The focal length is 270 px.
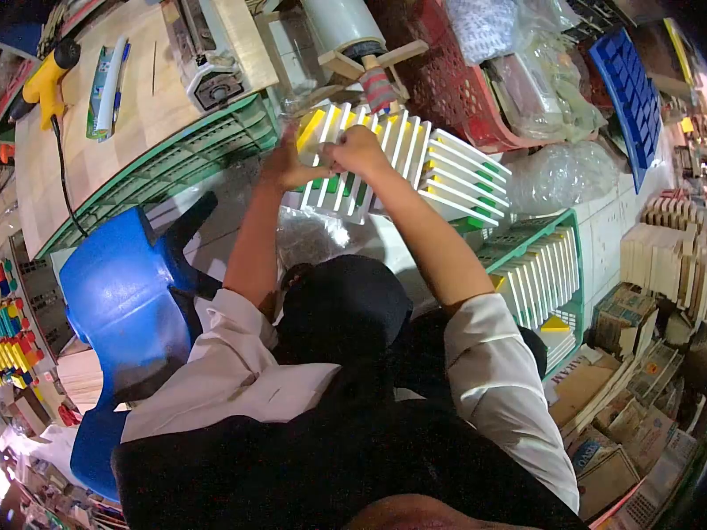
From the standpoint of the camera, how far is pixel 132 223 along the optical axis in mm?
315

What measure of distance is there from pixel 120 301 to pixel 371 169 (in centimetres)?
44.0

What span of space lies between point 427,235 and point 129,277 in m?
0.439

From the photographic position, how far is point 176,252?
34.7 centimetres

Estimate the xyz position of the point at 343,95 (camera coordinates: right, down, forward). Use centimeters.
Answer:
(-2.0, -43.0, 59.3)

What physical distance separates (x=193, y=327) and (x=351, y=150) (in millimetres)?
374

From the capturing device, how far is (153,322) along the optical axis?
1.093 ft

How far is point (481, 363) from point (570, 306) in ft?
2.182

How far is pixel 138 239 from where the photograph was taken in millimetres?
318

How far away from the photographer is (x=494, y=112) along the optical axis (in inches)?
14.00

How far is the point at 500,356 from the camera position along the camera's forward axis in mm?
225

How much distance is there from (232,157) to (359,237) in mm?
362

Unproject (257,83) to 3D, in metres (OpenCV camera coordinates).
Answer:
(-0.124, -0.241, 0.283)

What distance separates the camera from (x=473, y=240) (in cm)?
73.0

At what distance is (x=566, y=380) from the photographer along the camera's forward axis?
31.40 inches

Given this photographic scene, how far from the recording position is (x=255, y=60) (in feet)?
0.900

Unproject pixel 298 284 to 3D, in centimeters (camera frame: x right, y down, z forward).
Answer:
(-7.0, 2.4, 33.9)
